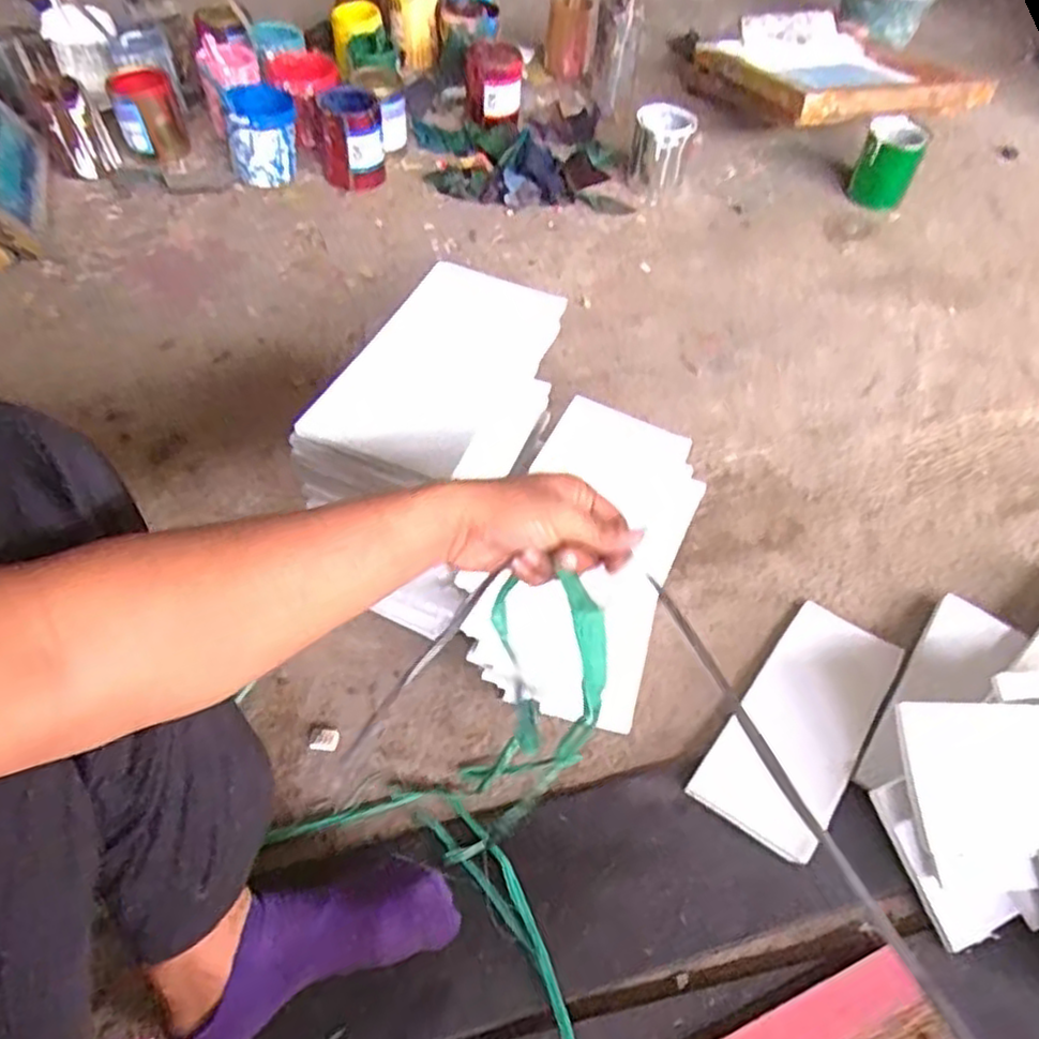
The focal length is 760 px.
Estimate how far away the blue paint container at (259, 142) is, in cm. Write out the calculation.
Opposite edges: (261, 82), (262, 189)
True span ≈ 19.1 cm
Span in the image = sqrt((262 - 261)^2 + (189 - 82)^2) = 107 px
Distance = focal length * true span / span in the image = 760 * 19.1 / 107 = 135.7 cm
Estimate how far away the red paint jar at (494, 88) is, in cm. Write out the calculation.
Opposite edges: (493, 41), (493, 125)
True span ≈ 16.8 cm
Span in the image = 125 - 41 = 84 px
Distance = focal length * true span / span in the image = 760 * 16.8 / 84 = 152.0 cm
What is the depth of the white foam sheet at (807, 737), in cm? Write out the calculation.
Opposite edges: (871, 633), (744, 833)
True span ≈ 25.0 cm
Span in the image = sqrt((871 - 744)^2 + (833 - 633)^2) = 237 px
Distance = focal length * true span / span in the image = 760 * 25.0 / 237 = 80.2 cm
